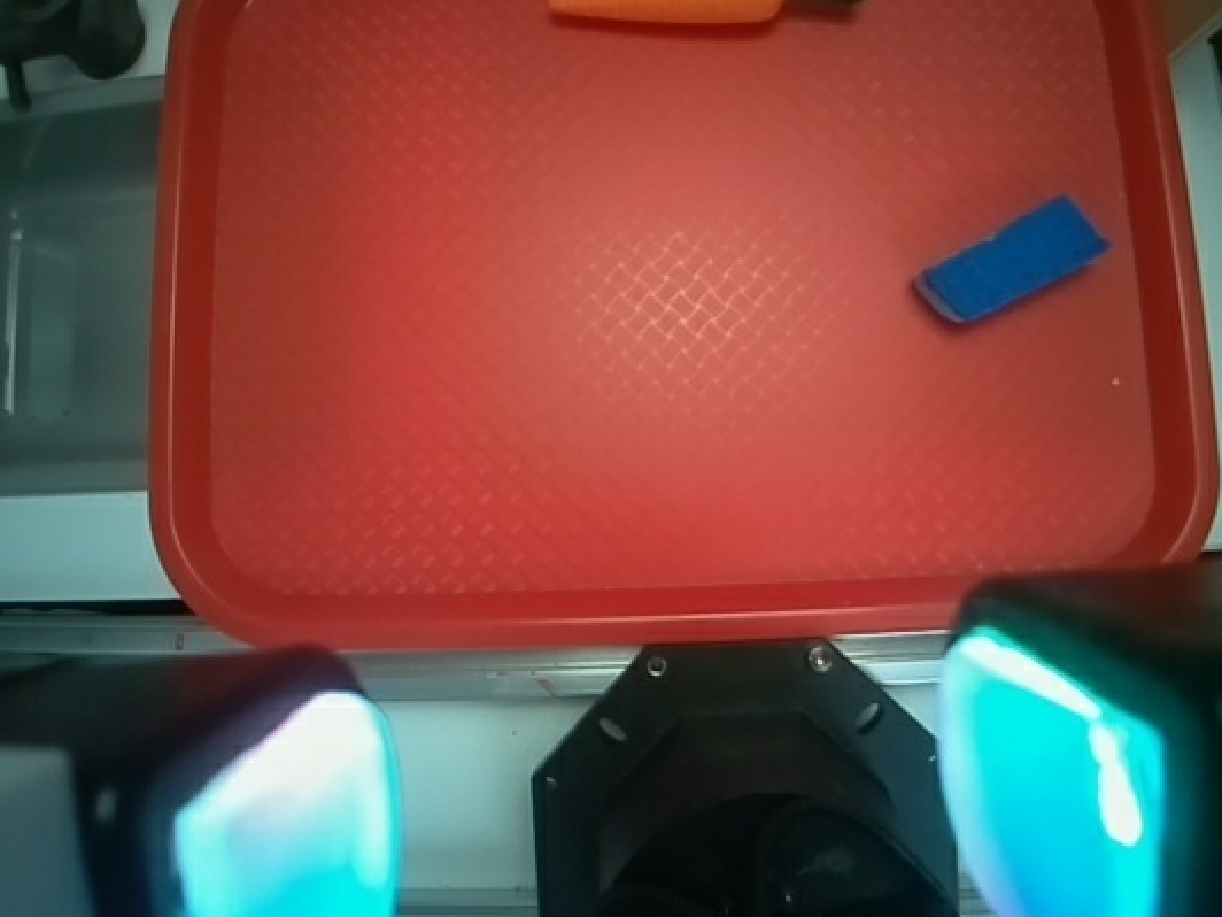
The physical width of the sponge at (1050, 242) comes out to 2.7 cm.
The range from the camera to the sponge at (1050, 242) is 30.3 cm.
